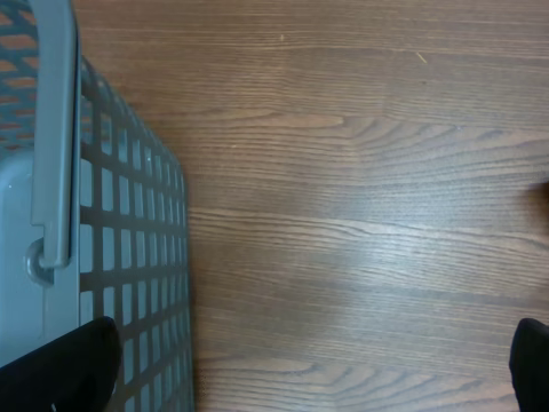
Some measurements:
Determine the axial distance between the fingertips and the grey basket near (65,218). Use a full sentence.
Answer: Measured along the approach axis, the fingertips are short of the grey basket by 0.075 metres.
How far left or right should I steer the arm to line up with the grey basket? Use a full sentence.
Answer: Relative to the jaws, the side-to-side position of the grey basket is 0.110 metres to the left.
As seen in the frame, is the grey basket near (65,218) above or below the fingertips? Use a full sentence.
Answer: In the frame, the grey basket near (65,218) is above the fingertips.
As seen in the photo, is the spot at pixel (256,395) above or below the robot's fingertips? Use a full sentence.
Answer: In the photo, the spot at pixel (256,395) is below the robot's fingertips.
